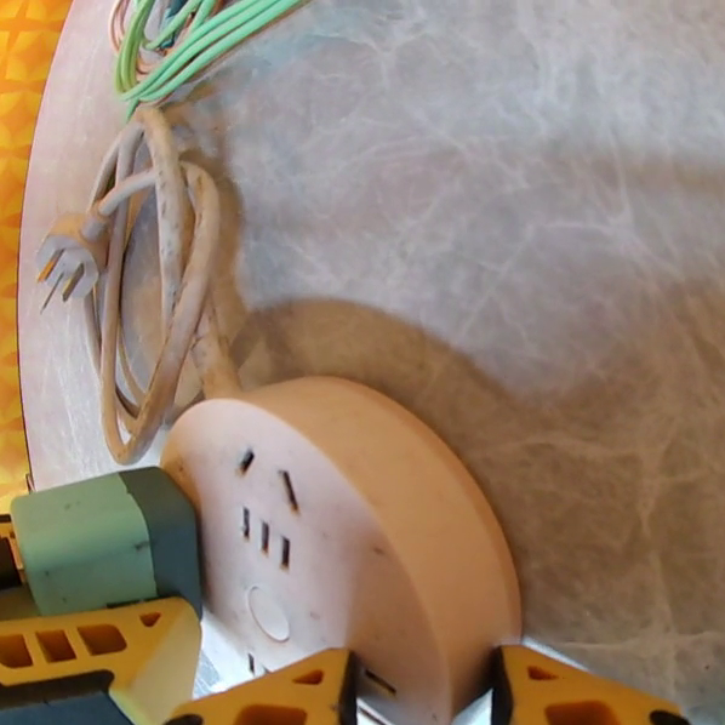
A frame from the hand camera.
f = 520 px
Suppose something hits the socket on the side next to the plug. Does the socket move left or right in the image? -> Right.
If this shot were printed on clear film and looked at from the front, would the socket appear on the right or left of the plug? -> Right.
